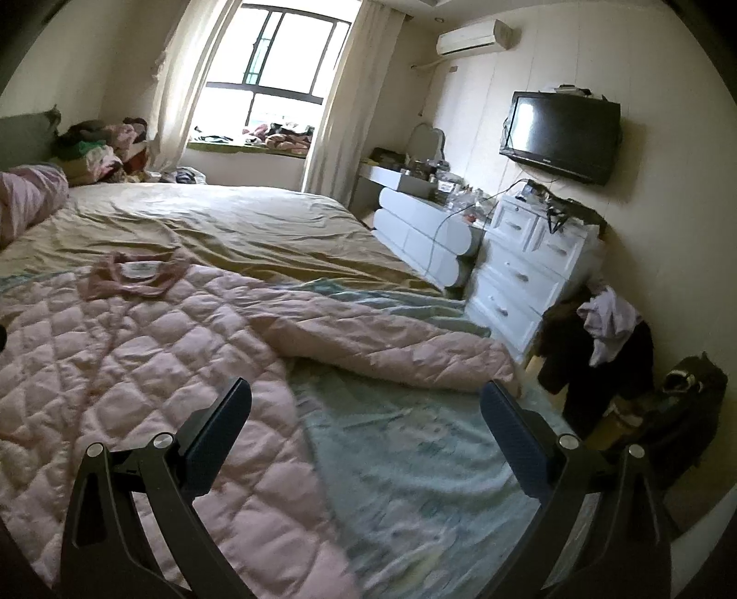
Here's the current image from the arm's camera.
1. Tell me: the surface at (459, 148) or the blue sheet seen at (415, 461), which is nearer the camera?
The blue sheet seen at (415, 461)
2. Tell me: the surface at (260, 85) or the surface at (200, 371), which is nearer the camera?
The surface at (200, 371)
3. Tell me: the surface at (528, 163) or the surface at (441, 338), which is nearer the camera?
The surface at (441, 338)
4. Tell me: the surface at (463, 211) or the surface at (292, 132), which is nearer the camera?
The surface at (463, 211)
5. how far away is the blue sheet seen at (415, 461) from the surface at (463, 211)
Roughly is fine.
1.7 meters
6. How long would a straight line from the surface at (260, 85) to the surface at (441, 338) be? Roughly is fine.
3.5 meters
